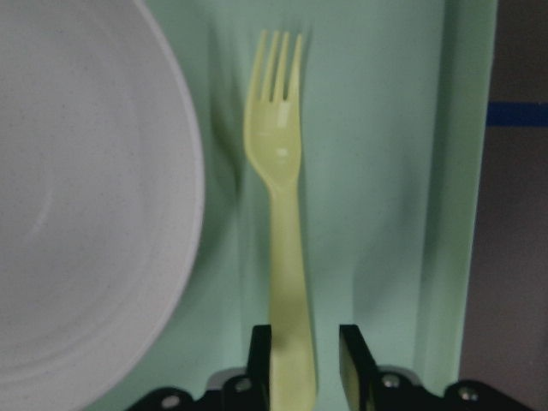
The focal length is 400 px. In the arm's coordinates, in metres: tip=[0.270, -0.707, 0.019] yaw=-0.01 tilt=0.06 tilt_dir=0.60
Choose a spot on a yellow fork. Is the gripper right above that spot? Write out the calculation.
Yellow fork: at (278, 153)
Spot straight below the gripper: (305, 349)
Offset right in the picture ≈ -0.009 m
Offset up in the picture ≈ 0.079 m
Picture right, in the arm's axes = (cos(yaw), sin(yaw)) = (cos(-0.01), sin(-0.01)) = (1.000, -0.010)
Picture up, in the arm's axes = (-sin(yaw), cos(yaw)) = (0.010, 1.000)
Move = offset right * picture right + offset up * picture up = -0.009 * (1.000, -0.010) + 0.079 * (0.010, 1.000) = (-0.008, 0.079) m
Target = tip + move = (0.270, -0.707) + (-0.008, 0.079) = (0.262, -0.628) m
Length of the move = sqrt((-0.008)^2 + 0.079^2) = 0.079 m
Lined up (within 0.02 m)? 0.079 >= 0.02, so no
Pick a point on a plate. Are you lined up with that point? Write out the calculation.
Plate: at (78, 215)
Spot straight below the gripper: (305, 349)
Offset right in the picture ≈ -0.089 m
Offset up in the picture ≈ 0.056 m
Picture right, in the arm's axes = (cos(yaw), sin(yaw)) = (cos(-0.01), sin(-0.01)) = (1.000, -0.010)
Picture up, in the arm's axes = (-sin(yaw), cos(yaw)) = (0.010, 1.000)
Move = offset right * picture right + offset up * picture up = -0.089 * (1.000, -0.010) + 0.056 * (0.010, 1.000) = (-0.088, 0.057) m
Target = tip + move = (0.270, -0.707) + (-0.088, 0.057) = (0.182, -0.650) m
Length of the move = sqrt((-0.088)^2 + 0.057^2) = 0.105 m
Lined up (within 0.02 m)? 0.105 >= 0.02, so no
